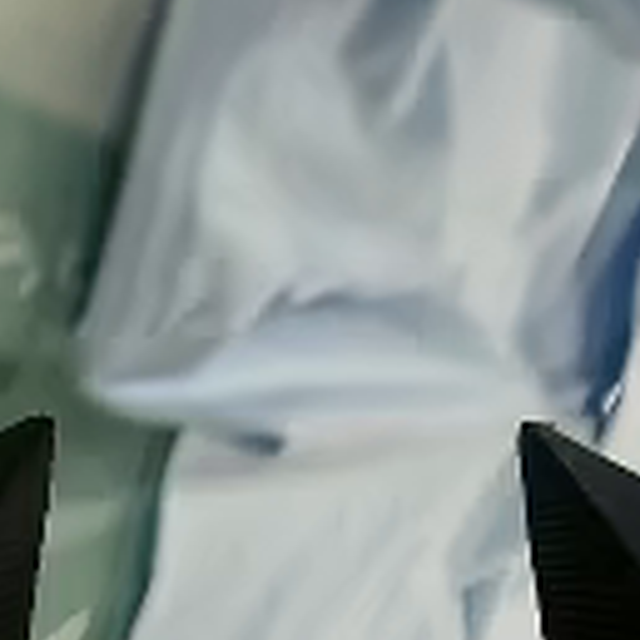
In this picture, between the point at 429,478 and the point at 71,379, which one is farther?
the point at 429,478

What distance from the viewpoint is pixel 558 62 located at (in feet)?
0.86

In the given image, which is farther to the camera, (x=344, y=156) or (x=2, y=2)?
(x=344, y=156)

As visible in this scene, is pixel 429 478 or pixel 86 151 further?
pixel 429 478

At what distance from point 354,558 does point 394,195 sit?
0.354 feet

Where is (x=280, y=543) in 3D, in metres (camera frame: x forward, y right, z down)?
(0.265, -0.009, 0.049)

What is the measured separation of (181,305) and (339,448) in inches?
3.10

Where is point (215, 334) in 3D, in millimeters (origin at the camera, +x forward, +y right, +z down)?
(208, -18, 3)

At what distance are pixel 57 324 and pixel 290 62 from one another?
5.6cm

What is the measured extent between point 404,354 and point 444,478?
0.221 feet

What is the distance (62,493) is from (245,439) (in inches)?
1.84

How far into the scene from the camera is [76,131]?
0.523 feet

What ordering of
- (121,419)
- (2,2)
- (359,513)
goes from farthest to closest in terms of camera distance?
(359,513)
(121,419)
(2,2)

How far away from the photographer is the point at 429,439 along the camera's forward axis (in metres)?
0.30

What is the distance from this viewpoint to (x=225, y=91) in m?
0.18

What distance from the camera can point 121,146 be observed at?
167 millimetres

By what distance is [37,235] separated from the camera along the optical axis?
0.16 meters

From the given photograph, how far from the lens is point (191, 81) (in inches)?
6.80

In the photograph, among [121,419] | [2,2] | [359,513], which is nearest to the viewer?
[2,2]

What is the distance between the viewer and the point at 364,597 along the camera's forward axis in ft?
1.04

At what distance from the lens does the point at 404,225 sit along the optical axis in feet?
0.79

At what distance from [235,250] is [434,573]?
0.582 ft

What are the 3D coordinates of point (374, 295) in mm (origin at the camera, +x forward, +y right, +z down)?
(246, 11, -5)
